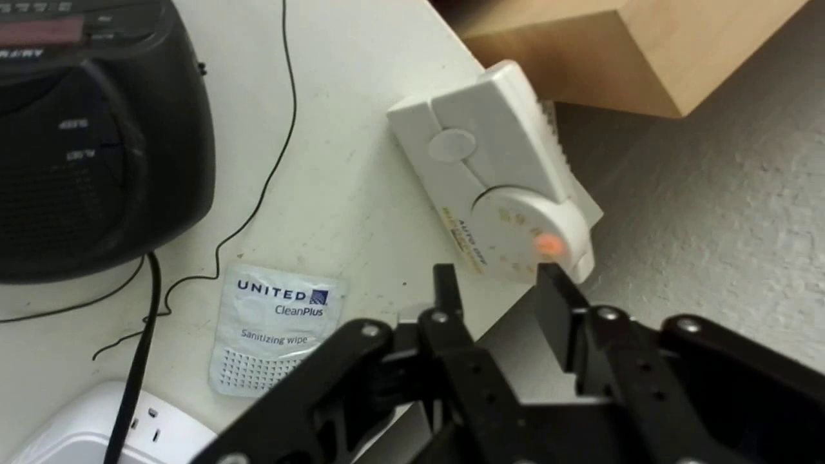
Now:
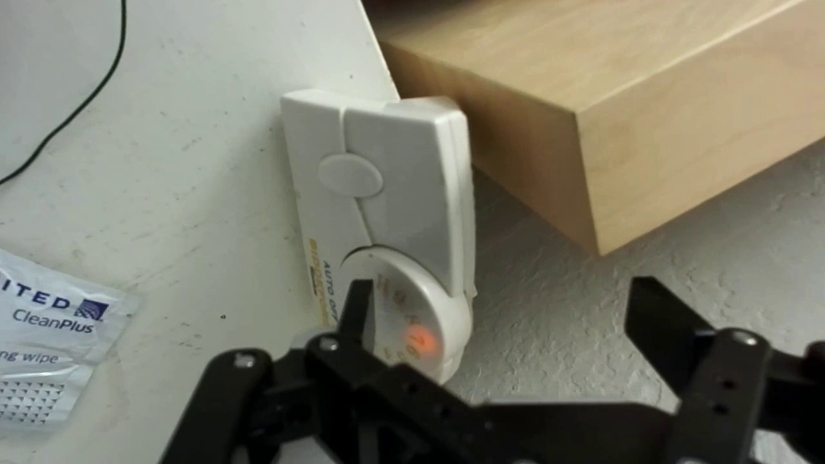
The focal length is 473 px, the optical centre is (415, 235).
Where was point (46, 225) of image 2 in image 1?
[278, 243]
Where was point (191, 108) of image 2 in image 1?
[343, 131]
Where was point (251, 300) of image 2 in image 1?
[421, 265]
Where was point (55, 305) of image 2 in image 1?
[297, 298]
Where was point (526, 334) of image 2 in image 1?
[667, 240]
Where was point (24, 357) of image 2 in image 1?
[288, 340]
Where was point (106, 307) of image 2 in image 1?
[327, 293]
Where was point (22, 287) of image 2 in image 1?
[276, 290]
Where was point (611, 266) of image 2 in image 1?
[735, 153]
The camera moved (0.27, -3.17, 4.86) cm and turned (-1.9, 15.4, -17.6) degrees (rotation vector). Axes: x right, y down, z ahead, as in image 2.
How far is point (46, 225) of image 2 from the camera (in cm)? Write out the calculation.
Match in image 1: (278, 243)
Lens distortion: small
Corrected for the turn = (278, 243) rotated by (1.9, -15.4, 17.6) degrees = (134, 159)
Parallax in x = 134 - 46 = 88 px
Pixels from centre = 134 - 415 = -281 px
Depth = (focal length * move right - pixels from centre * move ahead) / parallax = (473 * 0.27 - (-281) * 4.86) / 88 = (127.71 - (-1365.66)) / 88 = 1493.37 / 88 = 17.0 cm
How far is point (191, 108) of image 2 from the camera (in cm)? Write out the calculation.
Match in image 1: (343, 131)
Lens distortion: small
Corrected for the turn = (343, 131) rotated by (1.9, -15.4, 17.6) degrees = (247, 68)
Parallax in x = 247 - 191 = 56 px
Pixels from centre = 247 - 415 = -168 px
Depth = (focal length * move right - pixels from centre * move ahead) / parallax = (473 * 0.27 - (-168) * 4.86) / 56 = (127.71 - (-816.48)) / 56 = 944.19 / 56 = 16.9 cm
